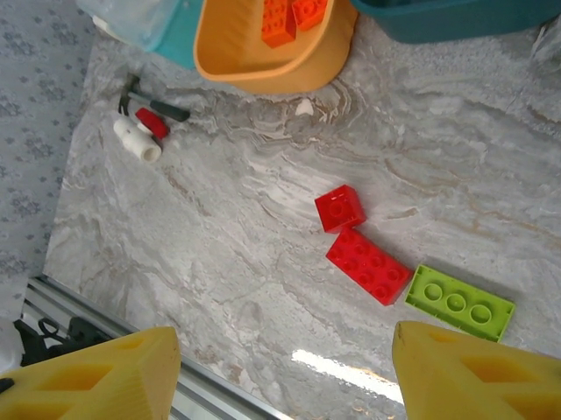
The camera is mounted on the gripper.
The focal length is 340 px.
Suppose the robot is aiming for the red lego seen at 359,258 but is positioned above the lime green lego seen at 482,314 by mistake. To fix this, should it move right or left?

Left

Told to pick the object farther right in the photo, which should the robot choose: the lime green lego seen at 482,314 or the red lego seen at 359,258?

The lime green lego

